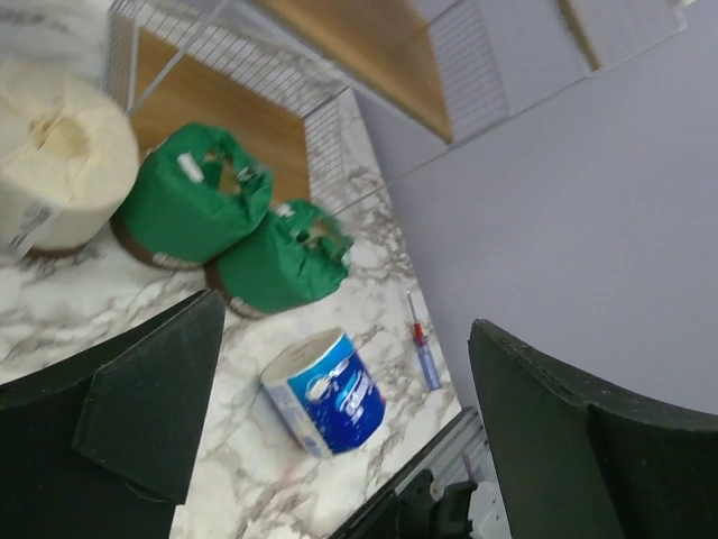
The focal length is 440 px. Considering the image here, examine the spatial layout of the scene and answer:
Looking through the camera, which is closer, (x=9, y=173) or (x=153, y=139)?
(x=9, y=173)

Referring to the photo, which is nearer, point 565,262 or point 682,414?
point 682,414

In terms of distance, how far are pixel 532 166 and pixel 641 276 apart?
23.8cm

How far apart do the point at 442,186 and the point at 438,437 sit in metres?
0.450

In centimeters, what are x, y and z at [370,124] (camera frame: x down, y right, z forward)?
(-30.5, 1.8, 88.8)

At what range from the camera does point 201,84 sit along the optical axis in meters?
0.566

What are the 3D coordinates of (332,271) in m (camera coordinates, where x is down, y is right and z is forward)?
(-0.004, -0.032, 0.487)

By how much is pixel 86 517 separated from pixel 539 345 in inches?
30.38

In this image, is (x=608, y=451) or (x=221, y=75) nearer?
(x=608, y=451)

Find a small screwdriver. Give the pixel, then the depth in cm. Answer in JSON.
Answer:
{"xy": [424, 348], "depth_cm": 78.2}

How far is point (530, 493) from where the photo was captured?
3.84 inches

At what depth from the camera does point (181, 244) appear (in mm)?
418

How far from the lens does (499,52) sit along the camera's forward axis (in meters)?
0.719

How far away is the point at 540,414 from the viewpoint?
0.091m

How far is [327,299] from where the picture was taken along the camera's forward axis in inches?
25.48

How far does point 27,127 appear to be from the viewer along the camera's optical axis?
0.301 metres

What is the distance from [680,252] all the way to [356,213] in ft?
1.606

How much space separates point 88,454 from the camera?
0.077m
